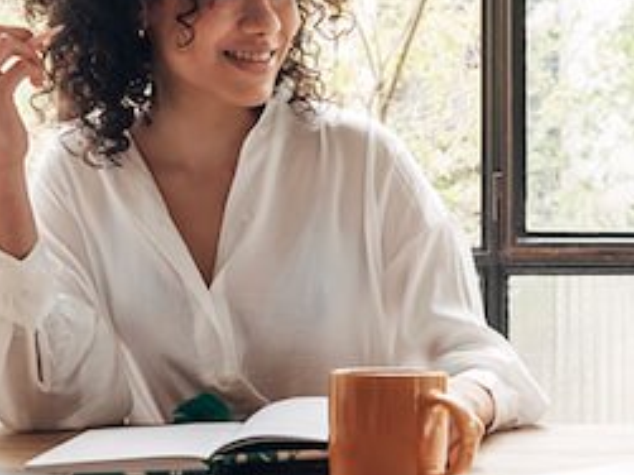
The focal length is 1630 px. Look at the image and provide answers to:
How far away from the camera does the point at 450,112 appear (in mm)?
3119

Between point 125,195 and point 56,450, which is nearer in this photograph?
point 56,450

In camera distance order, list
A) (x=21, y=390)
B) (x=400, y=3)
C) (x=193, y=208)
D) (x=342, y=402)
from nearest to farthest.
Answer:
(x=342, y=402)
(x=21, y=390)
(x=193, y=208)
(x=400, y=3)

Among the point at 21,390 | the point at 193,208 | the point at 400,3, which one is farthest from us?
the point at 400,3

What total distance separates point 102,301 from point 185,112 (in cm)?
31

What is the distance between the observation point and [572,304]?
3.13 m

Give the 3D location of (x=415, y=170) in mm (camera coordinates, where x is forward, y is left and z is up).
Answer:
(2172, -132, 90)

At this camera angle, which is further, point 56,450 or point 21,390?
point 21,390

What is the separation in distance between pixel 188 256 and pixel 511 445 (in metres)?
0.61

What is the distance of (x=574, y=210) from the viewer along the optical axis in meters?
3.12

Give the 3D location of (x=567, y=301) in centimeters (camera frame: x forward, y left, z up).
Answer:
(313, -48, -12)

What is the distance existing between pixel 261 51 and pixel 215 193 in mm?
195

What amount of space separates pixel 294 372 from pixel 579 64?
4.30ft

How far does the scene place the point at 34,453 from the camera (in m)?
1.54

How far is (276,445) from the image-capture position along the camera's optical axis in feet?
4.52

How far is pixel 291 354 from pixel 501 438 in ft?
1.53

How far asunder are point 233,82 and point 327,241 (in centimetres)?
24

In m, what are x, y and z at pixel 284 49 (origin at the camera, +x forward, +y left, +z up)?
(2.19, 0.04, 0.25)

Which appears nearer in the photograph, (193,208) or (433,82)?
(193,208)

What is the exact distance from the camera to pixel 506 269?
10.1ft

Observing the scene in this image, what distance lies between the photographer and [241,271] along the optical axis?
2.05m

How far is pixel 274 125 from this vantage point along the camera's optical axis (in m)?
2.17

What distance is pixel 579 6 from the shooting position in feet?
10.2
